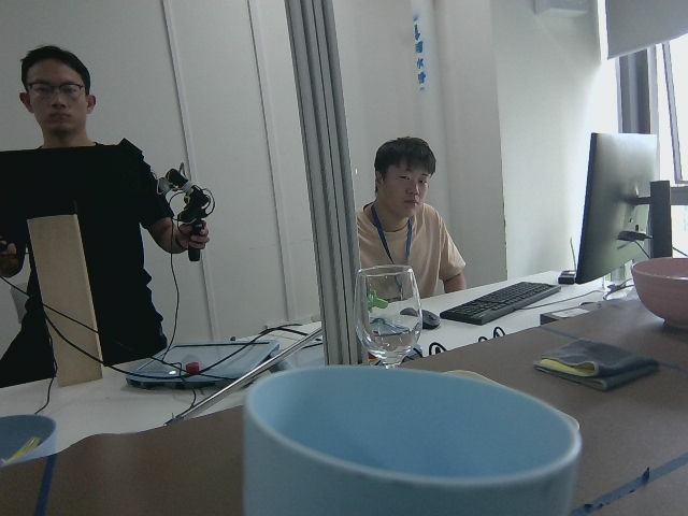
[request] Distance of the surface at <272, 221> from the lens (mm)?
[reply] Looks like 2647 mm.
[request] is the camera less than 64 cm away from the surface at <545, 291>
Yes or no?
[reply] no
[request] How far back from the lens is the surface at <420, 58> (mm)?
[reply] Maybe 2724 mm.
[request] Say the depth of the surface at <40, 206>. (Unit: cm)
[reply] The depth is 108.0 cm.
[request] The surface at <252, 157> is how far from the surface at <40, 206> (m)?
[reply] I'd say 1.560 m.
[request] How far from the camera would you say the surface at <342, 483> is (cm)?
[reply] Roughly 11.7 cm.
